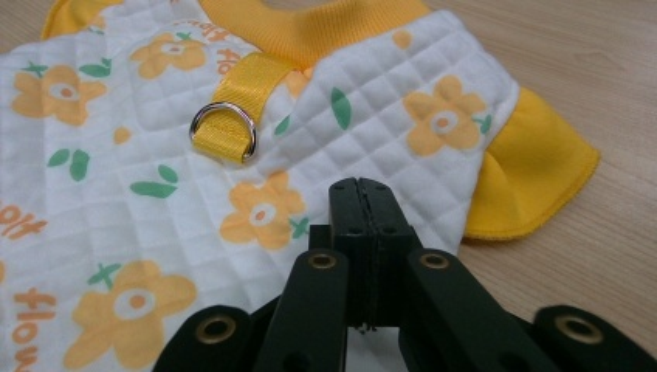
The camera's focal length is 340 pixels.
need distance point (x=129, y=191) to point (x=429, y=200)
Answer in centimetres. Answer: 9.7cm
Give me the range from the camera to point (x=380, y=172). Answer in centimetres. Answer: 10.0cm
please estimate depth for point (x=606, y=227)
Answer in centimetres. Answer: 11.2cm
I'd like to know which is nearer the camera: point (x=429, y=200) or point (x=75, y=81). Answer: point (x=429, y=200)
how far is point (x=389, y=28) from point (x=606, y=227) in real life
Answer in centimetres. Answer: 10.1cm
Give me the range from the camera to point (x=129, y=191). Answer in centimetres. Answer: 10.9cm
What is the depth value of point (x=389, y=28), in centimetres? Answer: 12.2cm
